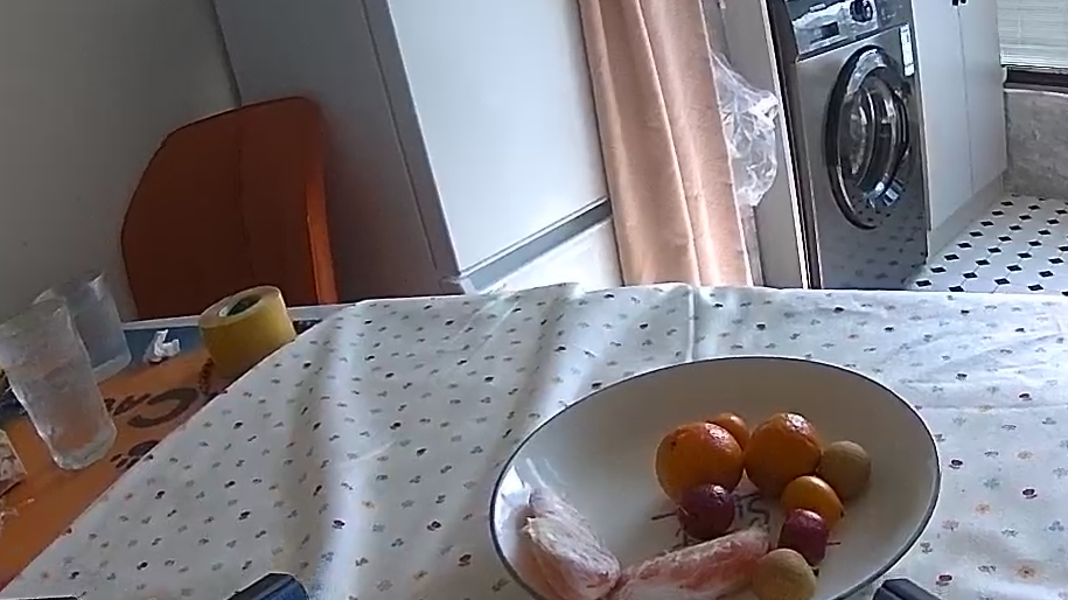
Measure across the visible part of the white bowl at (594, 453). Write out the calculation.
Actual span ≈ 20.2 cm
Edge pixels: (493, 541), (937, 462)
Span in pixels = √((937 − 493)² + (541 − 462)²) = 451 px
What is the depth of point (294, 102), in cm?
127.6
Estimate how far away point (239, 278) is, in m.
1.30
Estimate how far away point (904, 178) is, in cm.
207.2
